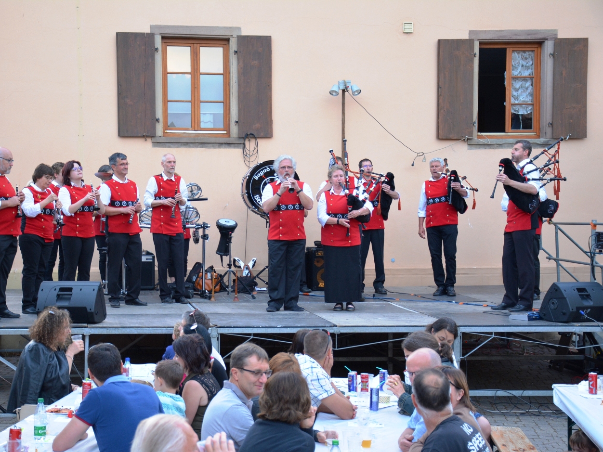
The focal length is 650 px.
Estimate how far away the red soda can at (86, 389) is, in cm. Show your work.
Opposite edges: (83, 379), (84, 398)
Actual span ≈ 12.4 cm
Span in pixels = √((84 - 83)² + (398 - 379)²) = 19 px
Distance from the camera = focal length · actual span / span in pixels = 650 · 12.4 / 19 = 424.2 cm
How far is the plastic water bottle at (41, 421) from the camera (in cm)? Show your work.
Opposite edges: (41, 397), (40, 441)
Actual span ≈ 24.5 cm
Span in pixels = √((41 - 40)² + (441 - 397)²) = 44 px
Distance from the camera = focal length · actual span / span in pixels = 650 · 24.5 / 44 = 361.9 cm
